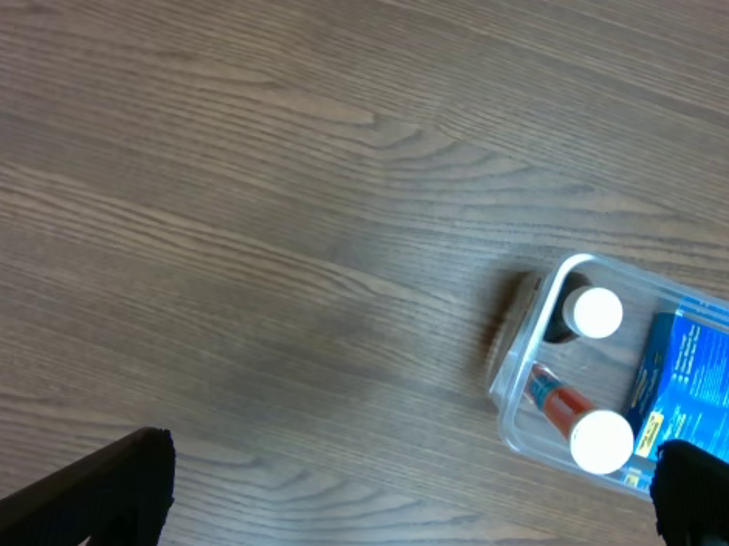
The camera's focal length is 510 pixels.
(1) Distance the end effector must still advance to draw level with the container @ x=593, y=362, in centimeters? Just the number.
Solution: 26.8
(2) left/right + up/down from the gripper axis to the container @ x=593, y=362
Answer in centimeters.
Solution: right by 14.8, down by 16.9
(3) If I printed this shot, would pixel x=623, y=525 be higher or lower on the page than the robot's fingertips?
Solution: lower
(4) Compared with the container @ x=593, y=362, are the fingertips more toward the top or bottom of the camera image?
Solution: bottom
